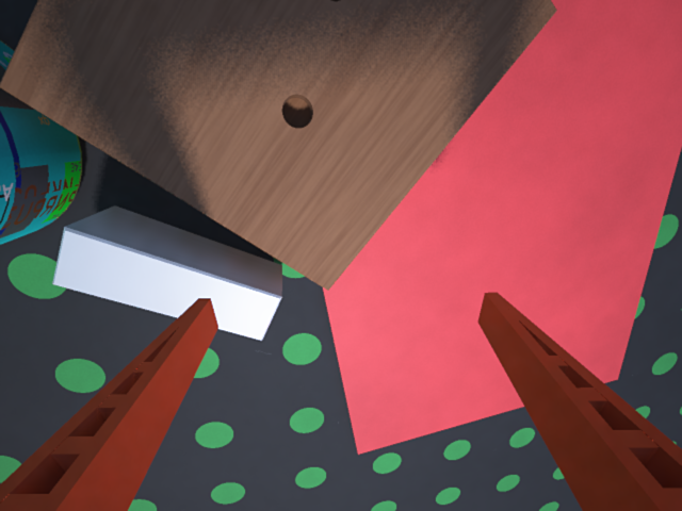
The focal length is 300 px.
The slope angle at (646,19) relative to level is 0 deg.
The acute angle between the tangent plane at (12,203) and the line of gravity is 0 deg.
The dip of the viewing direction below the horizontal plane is 66 deg.
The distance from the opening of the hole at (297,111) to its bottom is 9 mm.
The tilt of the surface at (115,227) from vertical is 0 deg.
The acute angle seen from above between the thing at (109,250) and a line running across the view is 26 deg.
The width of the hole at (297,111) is 9 mm.
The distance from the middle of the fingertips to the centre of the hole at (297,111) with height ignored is 58 mm.
